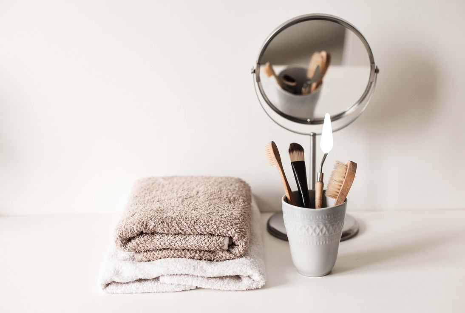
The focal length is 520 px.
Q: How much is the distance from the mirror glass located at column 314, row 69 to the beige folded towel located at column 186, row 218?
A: I get 303 mm.
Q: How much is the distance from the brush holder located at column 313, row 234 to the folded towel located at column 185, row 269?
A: I get 164 mm.
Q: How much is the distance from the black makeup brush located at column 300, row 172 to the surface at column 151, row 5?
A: I get 365 mm.
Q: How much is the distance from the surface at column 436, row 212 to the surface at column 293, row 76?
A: I get 340 mm.
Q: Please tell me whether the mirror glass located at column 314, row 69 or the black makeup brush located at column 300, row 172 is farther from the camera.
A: Farther: the mirror glass
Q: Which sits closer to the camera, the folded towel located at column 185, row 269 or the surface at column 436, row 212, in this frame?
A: The folded towel located at column 185, row 269 is closest.
